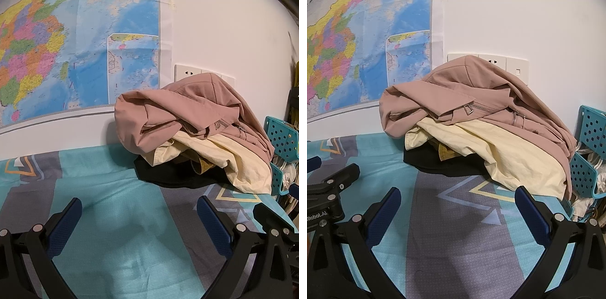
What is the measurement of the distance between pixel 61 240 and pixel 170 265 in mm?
179

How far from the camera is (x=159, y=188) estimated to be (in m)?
0.312

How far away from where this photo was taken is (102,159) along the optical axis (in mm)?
377

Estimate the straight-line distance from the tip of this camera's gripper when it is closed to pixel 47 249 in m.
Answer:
0.092

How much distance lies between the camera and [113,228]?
0.217 metres

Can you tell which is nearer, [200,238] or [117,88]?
[200,238]

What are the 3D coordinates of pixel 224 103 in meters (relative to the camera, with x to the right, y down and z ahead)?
(0.171, -0.105, 0.283)

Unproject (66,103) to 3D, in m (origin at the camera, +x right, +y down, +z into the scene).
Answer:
(-0.202, -0.118, 0.298)

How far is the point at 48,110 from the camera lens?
287mm

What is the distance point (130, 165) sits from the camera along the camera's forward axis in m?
0.367

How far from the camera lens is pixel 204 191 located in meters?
0.305

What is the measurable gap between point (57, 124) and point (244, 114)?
50.3 centimetres

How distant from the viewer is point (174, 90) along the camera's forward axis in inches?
10.50

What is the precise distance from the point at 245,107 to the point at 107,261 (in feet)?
1.464

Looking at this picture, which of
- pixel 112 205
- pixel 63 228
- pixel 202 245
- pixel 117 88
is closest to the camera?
pixel 63 228

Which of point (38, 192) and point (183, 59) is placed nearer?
point (38, 192)

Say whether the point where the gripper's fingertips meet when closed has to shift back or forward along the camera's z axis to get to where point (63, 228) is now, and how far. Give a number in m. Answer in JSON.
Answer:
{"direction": "back", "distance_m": 0.059}

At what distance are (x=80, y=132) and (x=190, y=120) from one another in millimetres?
274

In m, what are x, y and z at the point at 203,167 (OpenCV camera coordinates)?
(0.101, 0.032, 0.252)

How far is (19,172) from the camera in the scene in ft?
1.001

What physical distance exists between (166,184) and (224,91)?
25.1 cm

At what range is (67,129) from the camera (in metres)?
0.330

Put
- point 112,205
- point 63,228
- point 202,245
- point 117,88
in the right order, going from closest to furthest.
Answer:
1. point 63,228
2. point 202,245
3. point 112,205
4. point 117,88

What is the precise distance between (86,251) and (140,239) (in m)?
0.094

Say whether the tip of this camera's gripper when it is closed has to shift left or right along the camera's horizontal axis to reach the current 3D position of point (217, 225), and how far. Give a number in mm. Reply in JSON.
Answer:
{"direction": "right", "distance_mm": 55}

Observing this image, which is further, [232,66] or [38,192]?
[232,66]

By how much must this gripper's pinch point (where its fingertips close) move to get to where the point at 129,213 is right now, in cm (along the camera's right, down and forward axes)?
(-2.8, 7.7, 12.1)
